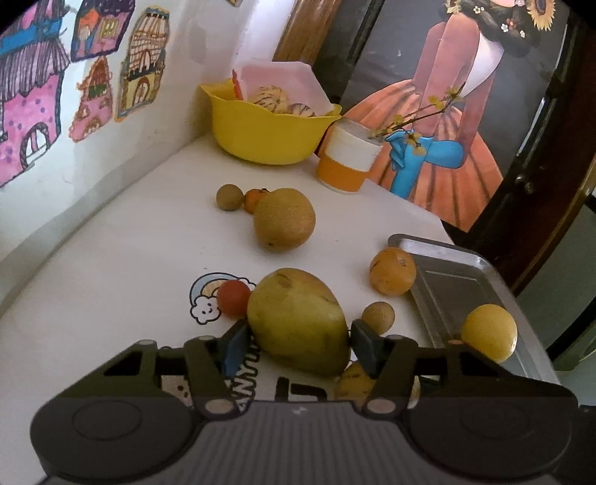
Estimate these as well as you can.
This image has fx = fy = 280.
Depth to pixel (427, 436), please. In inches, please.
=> Approx. 1.8 in.
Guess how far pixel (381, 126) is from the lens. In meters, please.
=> Approx. 0.679 m.
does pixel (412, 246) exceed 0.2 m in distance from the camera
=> Yes.
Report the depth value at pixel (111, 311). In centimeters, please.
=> Approx. 14.3 cm.
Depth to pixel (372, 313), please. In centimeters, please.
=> Approx. 20.2 cm.
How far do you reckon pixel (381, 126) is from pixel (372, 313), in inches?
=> Approx. 25.6 in.
